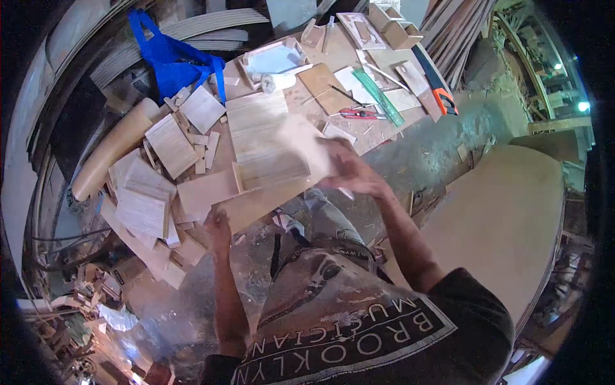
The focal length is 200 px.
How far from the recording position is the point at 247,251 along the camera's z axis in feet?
4.47

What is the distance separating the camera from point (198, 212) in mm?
548

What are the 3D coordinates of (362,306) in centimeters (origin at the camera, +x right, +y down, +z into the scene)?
(7.8, 14.0, 20.9)

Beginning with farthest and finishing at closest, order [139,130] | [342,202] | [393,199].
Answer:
[342,202] → [139,130] → [393,199]

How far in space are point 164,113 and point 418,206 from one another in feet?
6.20

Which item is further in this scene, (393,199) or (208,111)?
(208,111)

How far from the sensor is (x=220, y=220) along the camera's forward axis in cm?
50.3

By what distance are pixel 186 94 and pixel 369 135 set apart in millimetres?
647

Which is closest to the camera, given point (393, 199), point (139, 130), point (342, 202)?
point (393, 199)

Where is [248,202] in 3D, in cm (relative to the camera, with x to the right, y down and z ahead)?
(-16.0, 2.6, 59.0)

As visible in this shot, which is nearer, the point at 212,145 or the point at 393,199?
the point at 393,199

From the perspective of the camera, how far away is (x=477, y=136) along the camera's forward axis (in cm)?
168.0

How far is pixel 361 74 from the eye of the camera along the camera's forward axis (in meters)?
0.60

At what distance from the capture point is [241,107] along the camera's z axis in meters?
0.55

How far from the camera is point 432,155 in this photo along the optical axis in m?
1.56

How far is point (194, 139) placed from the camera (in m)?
0.53

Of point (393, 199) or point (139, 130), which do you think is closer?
point (393, 199)

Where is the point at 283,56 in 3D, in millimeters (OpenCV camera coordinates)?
(-57, -471, 549)

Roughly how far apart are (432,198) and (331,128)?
1554mm

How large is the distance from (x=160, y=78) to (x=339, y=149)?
0.63m

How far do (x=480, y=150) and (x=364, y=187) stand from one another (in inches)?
103.96

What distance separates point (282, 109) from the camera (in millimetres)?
570

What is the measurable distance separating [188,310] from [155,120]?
1611mm
